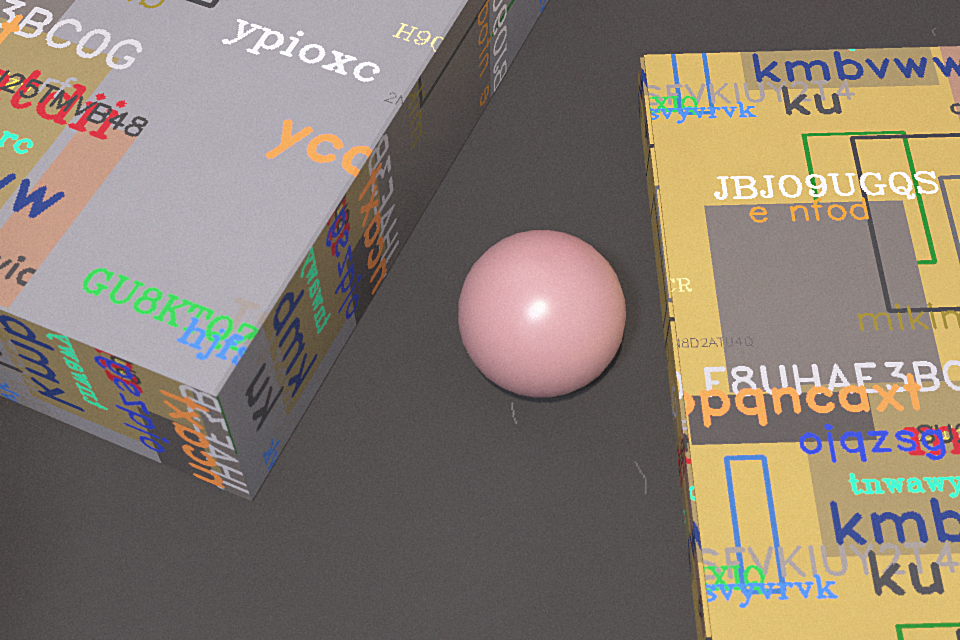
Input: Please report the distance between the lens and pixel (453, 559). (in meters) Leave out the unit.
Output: 0.327
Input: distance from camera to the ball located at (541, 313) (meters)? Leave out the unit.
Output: 0.319
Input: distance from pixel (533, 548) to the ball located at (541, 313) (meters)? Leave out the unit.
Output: 0.055
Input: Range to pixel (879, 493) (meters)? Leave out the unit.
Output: 0.319
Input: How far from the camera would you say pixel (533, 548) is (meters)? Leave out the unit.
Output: 0.328
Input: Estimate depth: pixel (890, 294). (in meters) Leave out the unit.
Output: 0.348
